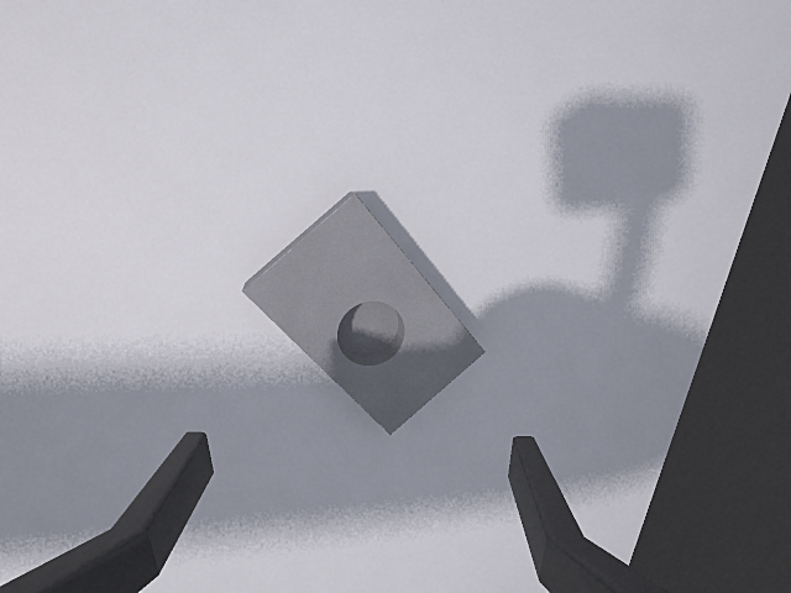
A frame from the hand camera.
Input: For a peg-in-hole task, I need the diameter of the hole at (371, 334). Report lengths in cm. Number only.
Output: 2.8
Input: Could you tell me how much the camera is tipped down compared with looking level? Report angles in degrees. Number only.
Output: 70
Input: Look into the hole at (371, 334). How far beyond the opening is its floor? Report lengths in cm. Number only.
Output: 1.1
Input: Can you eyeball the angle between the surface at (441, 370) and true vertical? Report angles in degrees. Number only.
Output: 90
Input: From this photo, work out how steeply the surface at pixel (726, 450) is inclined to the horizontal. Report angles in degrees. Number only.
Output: 90
